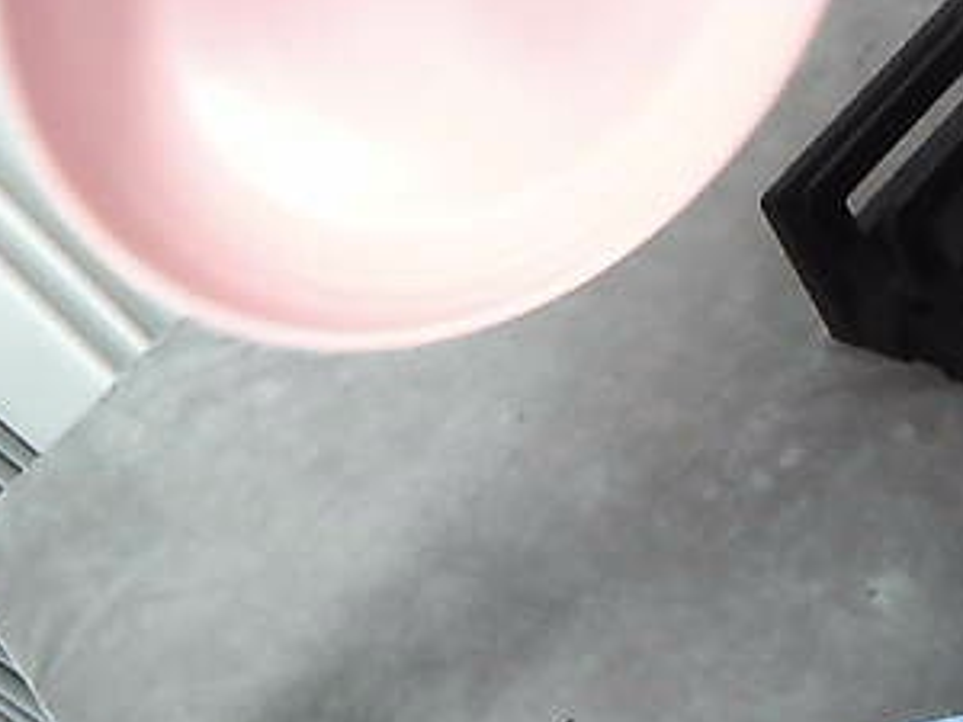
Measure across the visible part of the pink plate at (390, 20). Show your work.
Real size ≈ 16.9 cm
Opposite edges: (4, 40), (804, 40)
Size in the image = 804 - 4 = 800 px
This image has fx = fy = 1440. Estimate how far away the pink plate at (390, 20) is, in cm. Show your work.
Distance = focal length × real size / size in the image = 1440 × 16.9 / 800 = 30.4 cm
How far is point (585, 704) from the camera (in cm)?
54.7
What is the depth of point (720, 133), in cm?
30.9
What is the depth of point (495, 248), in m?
0.321
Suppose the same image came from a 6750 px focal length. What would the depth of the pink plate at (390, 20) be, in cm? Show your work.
Distance = focal length × real size / size in the image = 6750 × 16.9 / 800 = 142.6 cm
